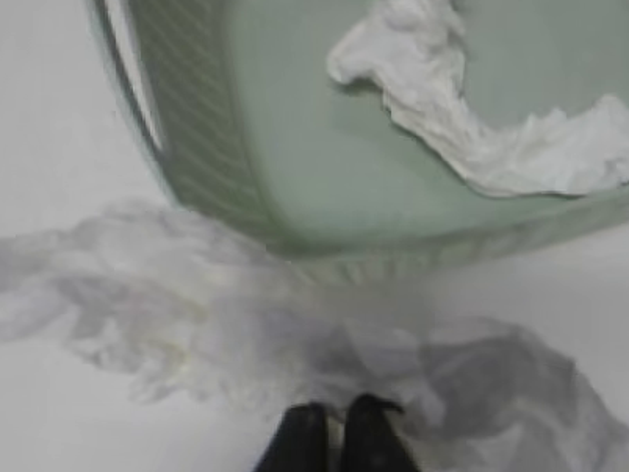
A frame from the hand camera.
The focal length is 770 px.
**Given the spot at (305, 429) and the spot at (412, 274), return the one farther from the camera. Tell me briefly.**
Probably the spot at (412, 274).

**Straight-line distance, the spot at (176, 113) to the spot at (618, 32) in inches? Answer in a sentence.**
That's roughly 6.6 inches.

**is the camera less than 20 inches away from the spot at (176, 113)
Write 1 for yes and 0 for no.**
1

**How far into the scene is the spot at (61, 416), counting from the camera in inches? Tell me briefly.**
Looks like 10.8 inches.

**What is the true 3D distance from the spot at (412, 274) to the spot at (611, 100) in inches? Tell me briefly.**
Estimated: 3.7 inches.

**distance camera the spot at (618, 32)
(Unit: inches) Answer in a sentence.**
It's roughly 11.5 inches from the lens.

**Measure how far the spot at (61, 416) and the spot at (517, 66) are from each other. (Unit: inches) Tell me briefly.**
About 8.3 inches.

